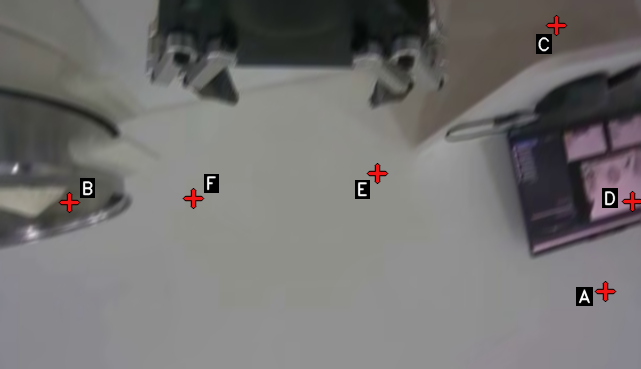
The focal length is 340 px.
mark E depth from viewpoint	675 mm
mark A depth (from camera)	721 mm
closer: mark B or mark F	Mark B
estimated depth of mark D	729 mm
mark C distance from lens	795 mm
